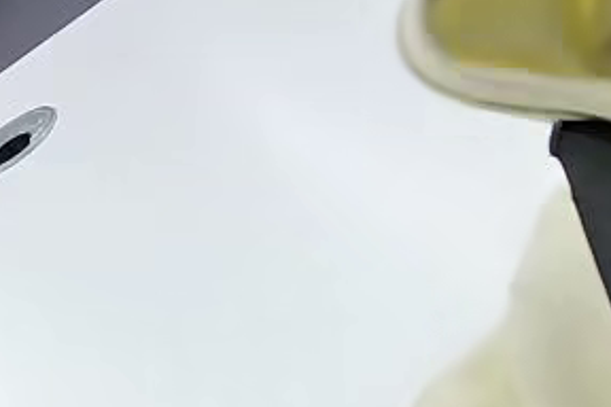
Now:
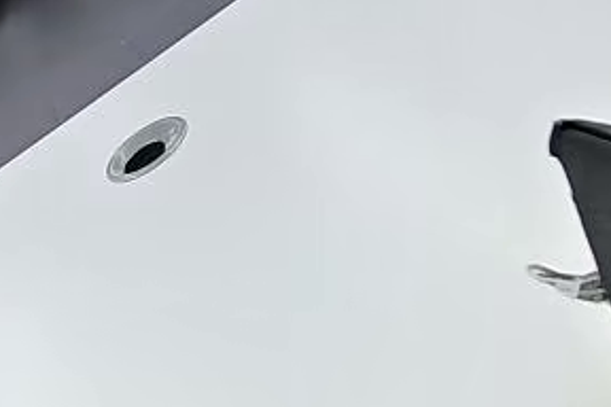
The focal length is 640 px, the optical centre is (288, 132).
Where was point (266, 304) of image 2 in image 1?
[95, 299]
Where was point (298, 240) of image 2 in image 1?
[138, 230]
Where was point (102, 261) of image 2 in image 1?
out of view
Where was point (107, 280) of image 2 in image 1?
out of view
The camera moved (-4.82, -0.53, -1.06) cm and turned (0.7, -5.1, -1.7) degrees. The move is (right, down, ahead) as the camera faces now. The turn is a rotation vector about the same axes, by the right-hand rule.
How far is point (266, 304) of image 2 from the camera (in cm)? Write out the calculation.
In image 1: (95, 299)
Lens distortion: small
With the camera's turn undone = (95, 299) rotated by (-0.7, 5.1, 1.7) degrees = (150, 299)
Shift in x = 150 - 266 = -116 px
Pixels from centre = 150 - 288 = -138 px
Depth = (focal length * move right - pixels from centre * move ahead) / shift = (640 * (-4.82) - (-138) * (-1.06)) / (-116) = (-3084.8 - 146.28) / (-116) = -3231.08 / (-116) = 27.9 cm
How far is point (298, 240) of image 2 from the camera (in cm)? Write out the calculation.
In image 1: (138, 230)
Lens distortion: small
With the camera's turn undone = (138, 230) rotated by (-0.7, 5.1, 1.7) degrees = (194, 233)
Shift in x = 194 - 298 = -104 px
Pixels from centre = 194 - 288 = -94 px
Depth = (focal length * move right - pixels from centre * move ahead) / shift = (640 * (-4.82) - (-94) * (-1.06)) / (-104) = (-3084.8 - 99.64) / (-104) = -3184.44 / (-104) = 30.6 cm
